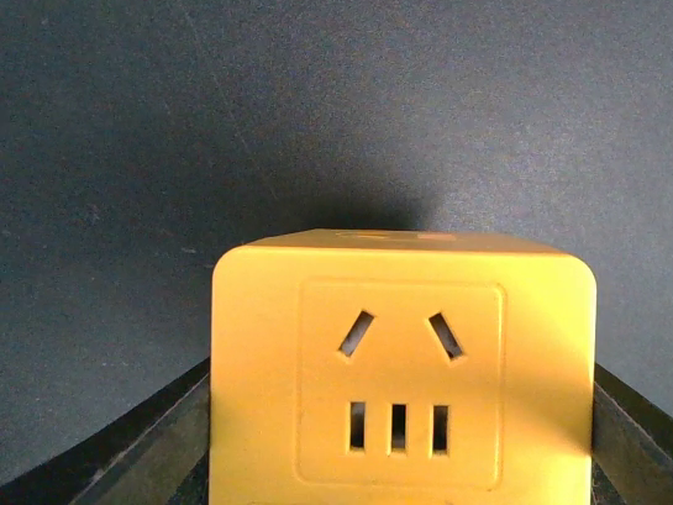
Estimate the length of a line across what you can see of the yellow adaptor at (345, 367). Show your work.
Physical size ~ 5.7 cm
Endpoints: (211, 367), (593, 367)
Apparent size = 593 - 211 = 382 px
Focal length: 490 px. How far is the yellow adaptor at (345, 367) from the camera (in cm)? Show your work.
Depth = focal length * physical size / apparent size = 490 * 5.7 / 382 = 7.3 cm
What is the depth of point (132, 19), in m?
0.11
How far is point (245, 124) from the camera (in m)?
0.12
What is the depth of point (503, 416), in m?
0.07
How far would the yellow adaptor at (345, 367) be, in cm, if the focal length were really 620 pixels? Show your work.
Depth = focal length * physical size / apparent size = 620 * 5.7 / 382 = 9.3 cm
